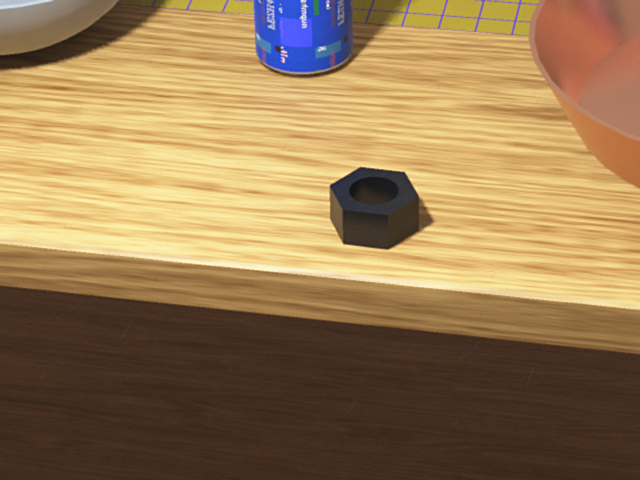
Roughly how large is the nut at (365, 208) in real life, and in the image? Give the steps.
Real size: about 4.3 cm
Endpoints: (330, 208), (418, 208)
Size in the image = 418 - 330 = 88 px
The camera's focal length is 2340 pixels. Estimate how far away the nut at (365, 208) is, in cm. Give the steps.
Distance = focal length * real size / size in the image = 2340 * 4.3 / 88 = 114.3 cm
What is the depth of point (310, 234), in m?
1.14
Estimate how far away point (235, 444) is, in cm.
203.6
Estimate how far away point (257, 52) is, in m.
1.27
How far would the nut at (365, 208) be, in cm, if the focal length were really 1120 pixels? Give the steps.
Distance = focal length * real size / size in the image = 1120 * 4.3 / 88 = 54.7 cm
